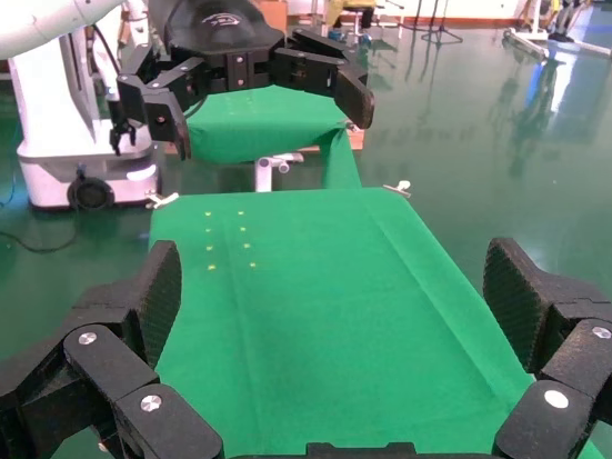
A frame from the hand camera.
How far off is the spot at (535, 228) from whoever took this picture?
a) 12.2 feet
b) 6.8 feet

b)

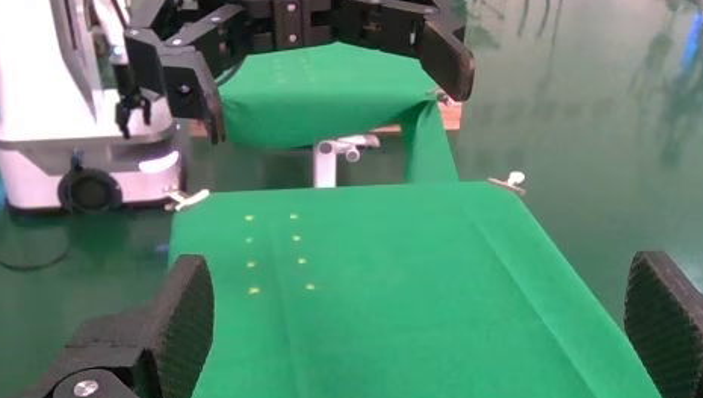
How far off is the spot at (640, 152) from whoever took this picture?
a) 8.2 feet
b) 4.7 feet

a)

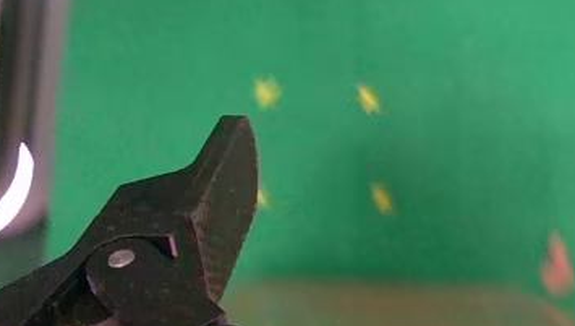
How far off is the spot at (483, 318) from whoever took this picture?
a) 1.4 feet
b) 0.9 feet

a)

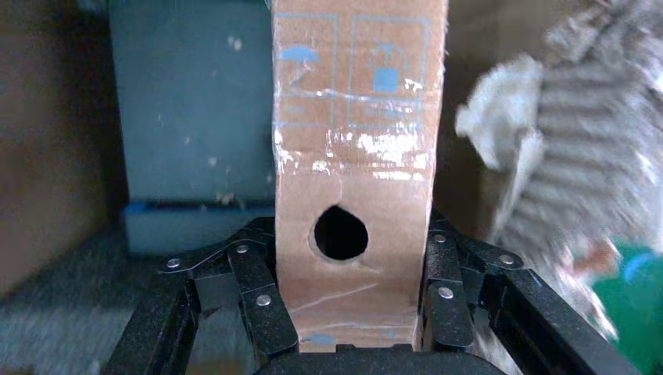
How far off is the spot at (424, 19) from whoever took this picture?
a) 0.1 feet
b) 0.3 feet
c) 0.2 feet

b)

